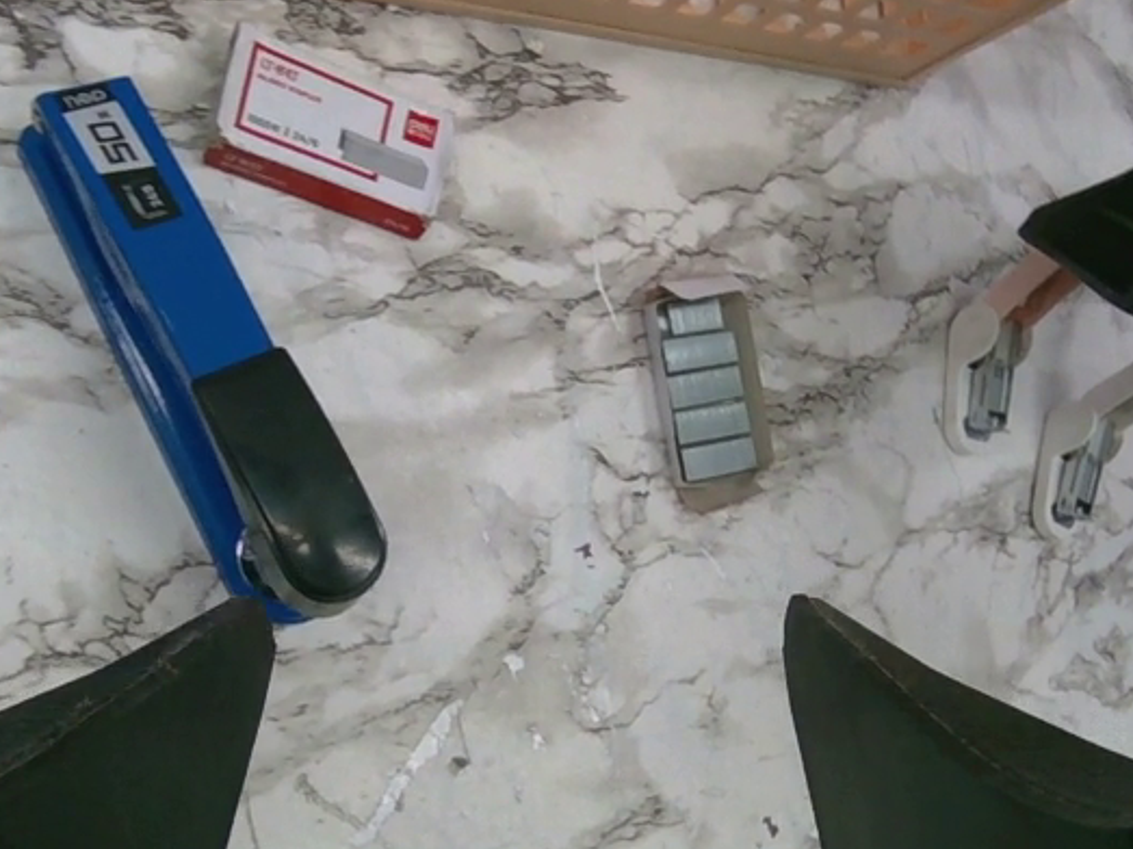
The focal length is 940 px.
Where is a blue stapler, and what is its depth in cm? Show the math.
Position in the image: (258, 460)
Endpoints: (70, 89), (332, 612)
Size in pixels = √((332 − 70)² + (612 − 89)²) = 585 px
Physical size ≈ 14.3 cm
Depth = focal length × physical size ÷ size in pixels = 940 × 14.3 ÷ 585 = 23.0 cm
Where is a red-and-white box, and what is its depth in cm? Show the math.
Position in the image: (347, 146)
Endpoints: (223, 93), (445, 173)
Size in pixels = √((445 − 223)² + (173 − 93)²) = 236 px
Physical size ≈ 6.7 cm
Depth = focal length × physical size ÷ size in pixels = 940 × 6.7 ÷ 236 = 26.7 cm
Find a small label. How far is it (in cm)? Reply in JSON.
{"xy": [423, 128], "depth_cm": 29.1}
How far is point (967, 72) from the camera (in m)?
0.45
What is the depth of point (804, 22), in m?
0.35
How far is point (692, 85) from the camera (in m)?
0.36
